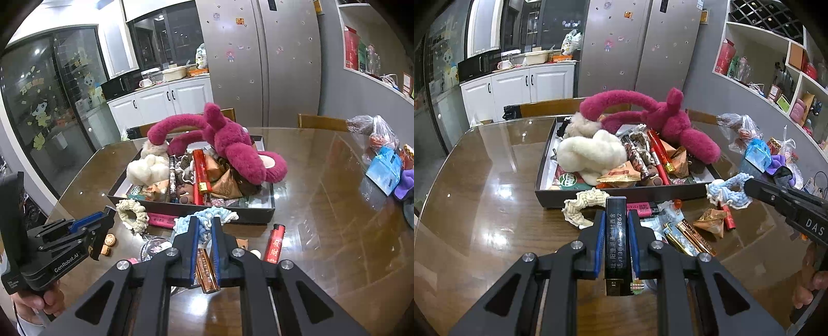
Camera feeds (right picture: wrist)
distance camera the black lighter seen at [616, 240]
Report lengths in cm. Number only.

10.7

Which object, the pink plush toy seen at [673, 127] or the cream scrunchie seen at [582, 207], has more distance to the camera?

pink plush toy

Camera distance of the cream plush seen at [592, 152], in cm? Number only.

20.4

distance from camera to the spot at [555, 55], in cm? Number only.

123.3

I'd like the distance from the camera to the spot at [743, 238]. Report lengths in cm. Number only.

21.2

